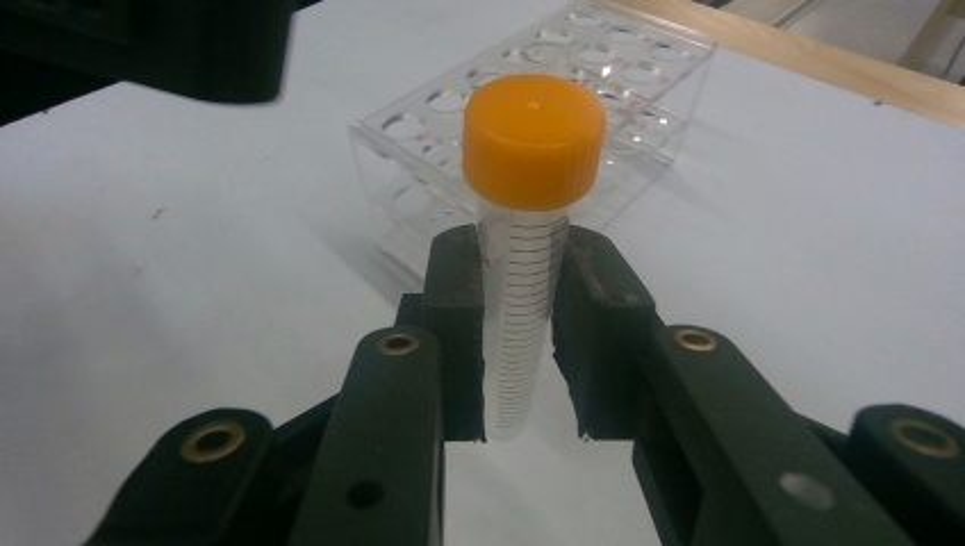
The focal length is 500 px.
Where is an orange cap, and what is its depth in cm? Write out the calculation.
Pixel: (533, 114)
Endpoints: (466, 139), (602, 146)
Apparent size = sqrt((602 - 466)^2 + (146 - 139)^2) = 136 px
Physical size: about 1.7 cm
Depth = focal length * physical size / apparent size = 500 * 1.7 / 136 = 6.2 cm
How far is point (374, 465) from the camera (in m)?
0.052
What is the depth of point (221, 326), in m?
0.224
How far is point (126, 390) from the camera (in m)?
0.205
